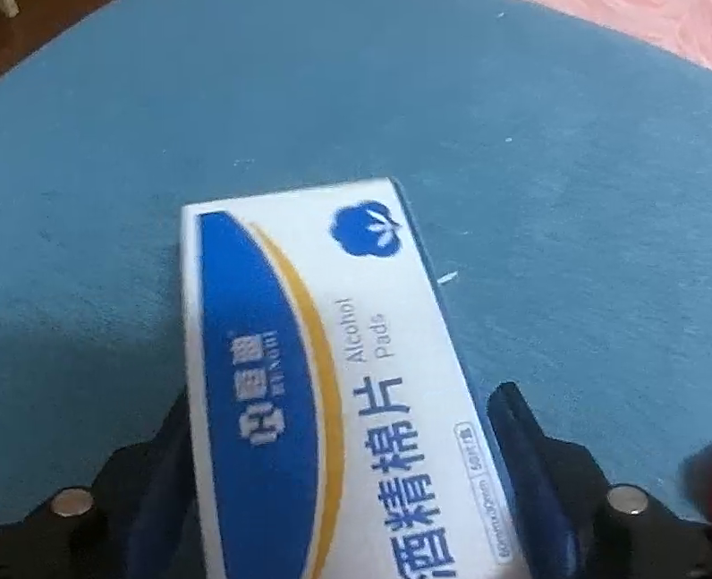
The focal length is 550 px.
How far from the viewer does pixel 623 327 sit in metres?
0.158

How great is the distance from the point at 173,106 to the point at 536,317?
15.9 centimetres

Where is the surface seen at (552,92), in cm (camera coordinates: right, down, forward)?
(9.2, -9.1, 23.3)

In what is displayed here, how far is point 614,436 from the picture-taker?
13.6cm

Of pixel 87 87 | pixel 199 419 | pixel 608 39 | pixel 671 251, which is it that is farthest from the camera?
pixel 608 39

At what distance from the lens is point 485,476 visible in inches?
3.53

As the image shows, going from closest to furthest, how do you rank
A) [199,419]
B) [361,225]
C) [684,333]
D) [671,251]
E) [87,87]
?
[199,419] → [361,225] → [684,333] → [671,251] → [87,87]

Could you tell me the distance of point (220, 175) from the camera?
0.182 m

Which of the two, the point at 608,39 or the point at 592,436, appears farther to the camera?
the point at 608,39

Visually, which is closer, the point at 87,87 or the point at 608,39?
the point at 87,87

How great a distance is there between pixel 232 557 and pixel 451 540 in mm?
36

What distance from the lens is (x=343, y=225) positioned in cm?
12.2

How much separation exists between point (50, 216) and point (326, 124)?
108mm

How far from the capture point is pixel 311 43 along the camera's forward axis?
0.793ft

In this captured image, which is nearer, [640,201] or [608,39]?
[640,201]

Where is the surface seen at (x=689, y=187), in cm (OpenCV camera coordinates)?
(14.5, -4.2, 20.3)

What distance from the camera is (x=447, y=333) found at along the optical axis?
0.106 metres

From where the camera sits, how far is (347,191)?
12.7 cm

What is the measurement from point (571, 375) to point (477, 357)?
2.8 cm

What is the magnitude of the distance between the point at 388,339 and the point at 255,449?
0.107 ft

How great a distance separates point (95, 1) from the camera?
1339mm

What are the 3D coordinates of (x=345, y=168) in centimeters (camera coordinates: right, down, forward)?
(-0.4, -4.2, 19.0)

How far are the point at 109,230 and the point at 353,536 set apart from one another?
5.02 inches
